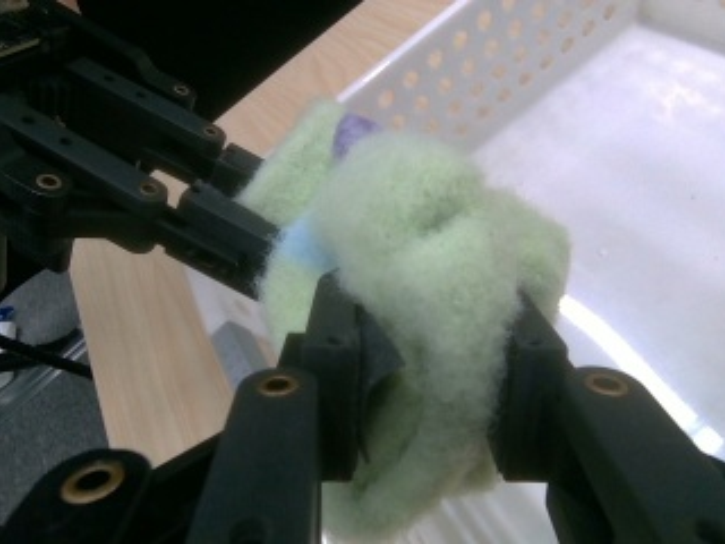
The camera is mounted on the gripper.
Identify whichever of the spot at pixel (458, 105) and the spot at pixel (134, 372) lies farther from the camera. the spot at pixel (134, 372)
Identify whichever of the spot at pixel (708, 64) and the spot at pixel (329, 357) lies farther from the camera. the spot at pixel (708, 64)
Identify whichever of the spot at pixel (350, 214) and the spot at pixel (268, 406) lies farther from the camera. the spot at pixel (350, 214)
What's the z-distance of the spot at pixel (458, 198) from the camera? No need to be exact. Don't use digits. eight centimetres
Please determine how far apart the spot at pixel (268, 406) and the spot at pixel (458, 198) are. No need to be exact. Don't use digits. five centimetres
